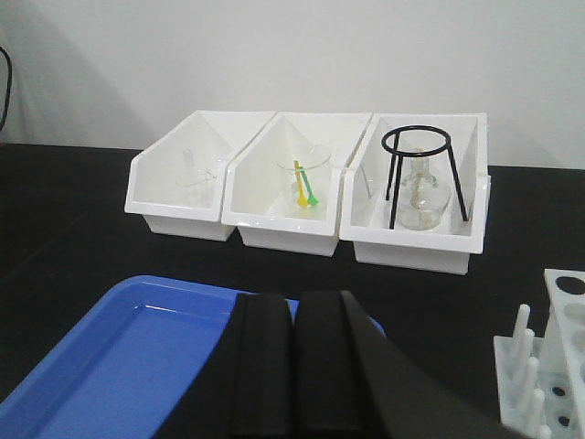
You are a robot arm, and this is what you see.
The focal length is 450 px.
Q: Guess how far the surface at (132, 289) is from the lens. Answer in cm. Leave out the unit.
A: 54.8
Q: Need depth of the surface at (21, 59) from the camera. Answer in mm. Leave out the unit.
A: 943
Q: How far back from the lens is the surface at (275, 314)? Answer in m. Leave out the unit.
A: 0.102
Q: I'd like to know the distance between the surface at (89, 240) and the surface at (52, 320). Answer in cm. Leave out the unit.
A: 16.4
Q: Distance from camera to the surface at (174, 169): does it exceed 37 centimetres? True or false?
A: true
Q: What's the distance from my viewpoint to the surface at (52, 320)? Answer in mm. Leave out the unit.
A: 561
